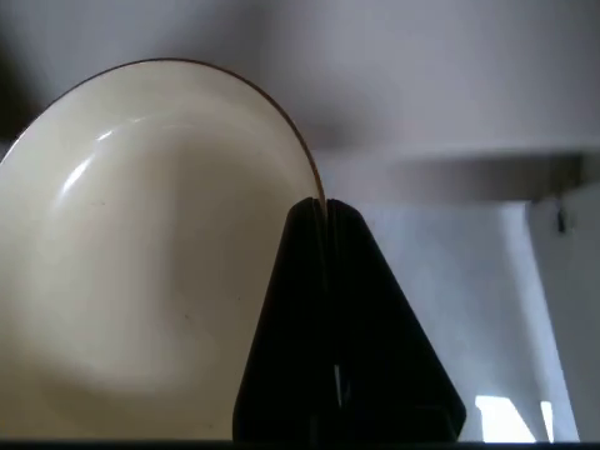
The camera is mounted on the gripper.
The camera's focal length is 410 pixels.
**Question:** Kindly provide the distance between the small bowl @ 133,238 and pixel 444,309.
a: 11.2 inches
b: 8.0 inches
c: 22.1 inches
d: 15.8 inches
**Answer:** c

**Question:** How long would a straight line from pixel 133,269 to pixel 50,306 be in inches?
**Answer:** 1.4 inches

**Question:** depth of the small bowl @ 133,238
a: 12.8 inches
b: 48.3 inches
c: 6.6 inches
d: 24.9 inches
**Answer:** c

